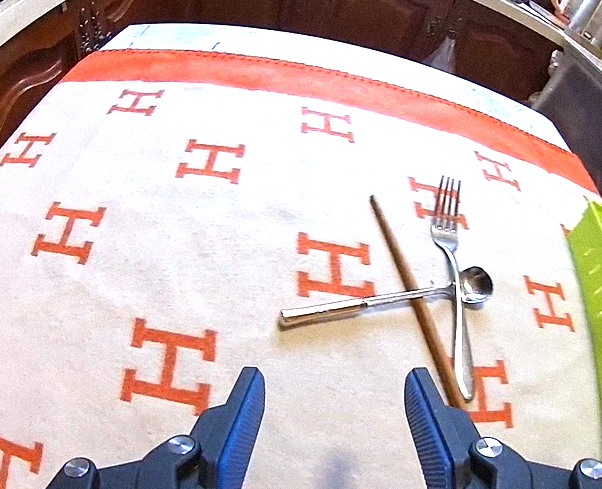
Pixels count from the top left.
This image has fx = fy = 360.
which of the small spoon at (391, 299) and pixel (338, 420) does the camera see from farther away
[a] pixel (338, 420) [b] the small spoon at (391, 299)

b

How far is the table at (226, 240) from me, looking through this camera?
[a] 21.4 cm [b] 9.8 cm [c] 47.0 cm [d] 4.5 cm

a

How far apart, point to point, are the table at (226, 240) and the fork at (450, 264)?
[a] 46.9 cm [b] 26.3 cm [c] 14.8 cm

c

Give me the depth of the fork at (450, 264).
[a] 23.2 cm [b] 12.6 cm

a

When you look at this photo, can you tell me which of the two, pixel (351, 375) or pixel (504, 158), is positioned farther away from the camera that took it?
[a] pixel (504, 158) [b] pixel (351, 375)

a

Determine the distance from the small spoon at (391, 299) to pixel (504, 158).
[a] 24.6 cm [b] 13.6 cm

a

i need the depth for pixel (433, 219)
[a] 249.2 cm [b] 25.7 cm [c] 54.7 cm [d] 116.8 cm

b

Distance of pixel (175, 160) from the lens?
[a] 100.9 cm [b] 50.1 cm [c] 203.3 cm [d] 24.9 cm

d

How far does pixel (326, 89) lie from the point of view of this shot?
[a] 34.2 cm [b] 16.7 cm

a

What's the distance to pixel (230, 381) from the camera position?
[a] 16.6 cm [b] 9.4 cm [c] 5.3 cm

a

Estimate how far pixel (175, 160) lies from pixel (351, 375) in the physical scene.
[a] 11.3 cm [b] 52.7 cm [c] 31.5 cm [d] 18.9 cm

d

